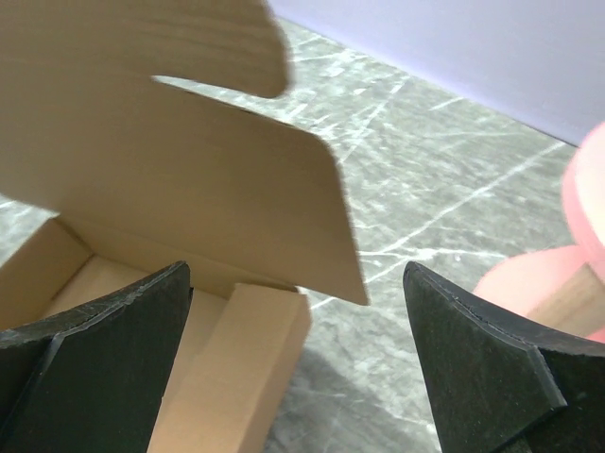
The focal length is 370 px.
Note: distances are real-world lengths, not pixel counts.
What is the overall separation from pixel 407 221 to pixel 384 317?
0.392 feet

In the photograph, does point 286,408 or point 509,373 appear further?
point 286,408

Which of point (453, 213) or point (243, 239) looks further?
point (453, 213)

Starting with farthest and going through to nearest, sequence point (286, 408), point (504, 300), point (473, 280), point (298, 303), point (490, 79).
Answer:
point (490, 79), point (473, 280), point (504, 300), point (286, 408), point (298, 303)

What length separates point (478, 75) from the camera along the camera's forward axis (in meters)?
0.533

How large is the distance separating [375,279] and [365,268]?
1.6cm

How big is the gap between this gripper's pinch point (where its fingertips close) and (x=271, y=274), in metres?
0.110

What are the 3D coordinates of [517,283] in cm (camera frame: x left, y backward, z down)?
(-19.0, -33.6, 5.4)

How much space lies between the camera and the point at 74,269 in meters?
0.379

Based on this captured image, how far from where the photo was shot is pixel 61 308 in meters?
0.361

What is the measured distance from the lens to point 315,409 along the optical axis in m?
0.305

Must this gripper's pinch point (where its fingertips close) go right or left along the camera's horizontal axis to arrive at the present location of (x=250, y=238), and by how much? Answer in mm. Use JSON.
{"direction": "left", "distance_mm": 29}

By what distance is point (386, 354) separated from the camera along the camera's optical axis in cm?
33.0

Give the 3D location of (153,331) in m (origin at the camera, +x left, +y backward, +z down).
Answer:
(0.048, -0.113, 0.033)

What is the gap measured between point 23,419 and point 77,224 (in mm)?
302

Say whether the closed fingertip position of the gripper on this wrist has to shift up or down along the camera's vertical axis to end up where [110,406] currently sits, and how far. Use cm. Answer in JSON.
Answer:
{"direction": "down", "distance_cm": 2.6}

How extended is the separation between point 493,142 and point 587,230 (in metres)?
0.352

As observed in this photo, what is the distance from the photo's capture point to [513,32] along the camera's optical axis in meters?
0.468

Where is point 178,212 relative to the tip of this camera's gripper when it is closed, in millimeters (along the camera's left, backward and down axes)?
(71, -66, -25)

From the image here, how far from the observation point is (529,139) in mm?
494

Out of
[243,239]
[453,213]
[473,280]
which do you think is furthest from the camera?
[453,213]

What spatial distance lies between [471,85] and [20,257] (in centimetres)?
59.4

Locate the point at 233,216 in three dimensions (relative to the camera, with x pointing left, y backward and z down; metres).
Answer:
(0.040, -0.195, -0.004)

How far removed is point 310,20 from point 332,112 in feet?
0.867

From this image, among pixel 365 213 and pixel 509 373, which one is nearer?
pixel 509 373

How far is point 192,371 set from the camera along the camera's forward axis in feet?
0.801

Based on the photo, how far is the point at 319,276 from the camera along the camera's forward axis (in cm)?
23.2
